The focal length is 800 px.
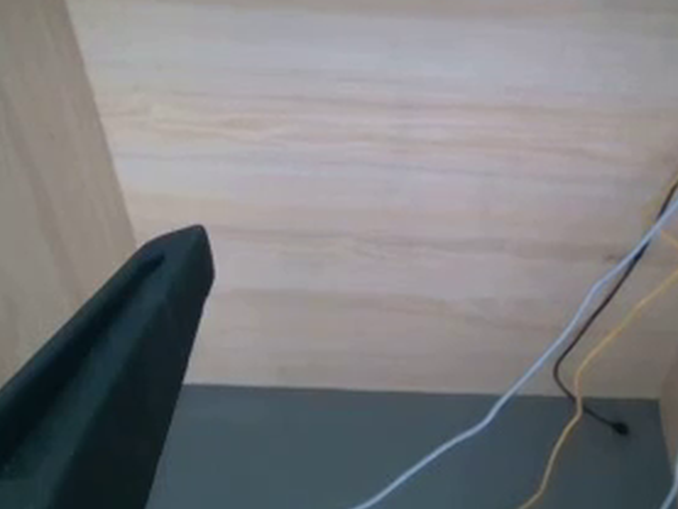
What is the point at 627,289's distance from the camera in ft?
3.461

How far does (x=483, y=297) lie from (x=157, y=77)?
480 millimetres

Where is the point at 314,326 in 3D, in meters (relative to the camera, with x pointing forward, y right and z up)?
(1.166, -0.027, -0.102)

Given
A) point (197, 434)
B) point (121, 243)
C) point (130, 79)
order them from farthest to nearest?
point (197, 434) > point (121, 243) > point (130, 79)

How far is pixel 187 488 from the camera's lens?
3.803 feet

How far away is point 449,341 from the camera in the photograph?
115.9 centimetres

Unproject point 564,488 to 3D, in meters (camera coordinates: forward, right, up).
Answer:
(1.114, 0.315, -0.326)

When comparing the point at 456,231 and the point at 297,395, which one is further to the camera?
the point at 297,395

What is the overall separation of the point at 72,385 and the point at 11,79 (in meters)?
0.737

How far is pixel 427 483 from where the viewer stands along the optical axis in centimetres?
113.8

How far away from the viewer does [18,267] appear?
0.800 m

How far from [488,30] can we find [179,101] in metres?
0.338

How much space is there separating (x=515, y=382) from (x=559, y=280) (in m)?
0.217

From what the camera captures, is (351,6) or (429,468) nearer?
(351,6)

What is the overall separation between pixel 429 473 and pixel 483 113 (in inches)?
20.55

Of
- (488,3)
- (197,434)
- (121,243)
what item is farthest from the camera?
(197,434)

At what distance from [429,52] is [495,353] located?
1.588 ft

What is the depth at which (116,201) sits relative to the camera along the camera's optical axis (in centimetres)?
100.9

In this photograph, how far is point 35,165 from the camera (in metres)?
0.821

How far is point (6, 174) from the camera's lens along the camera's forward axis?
77.7 centimetres

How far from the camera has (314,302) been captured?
3.718 ft

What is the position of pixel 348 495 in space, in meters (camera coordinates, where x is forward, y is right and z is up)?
(1.137, 0.018, -0.330)

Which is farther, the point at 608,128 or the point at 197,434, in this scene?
the point at 197,434
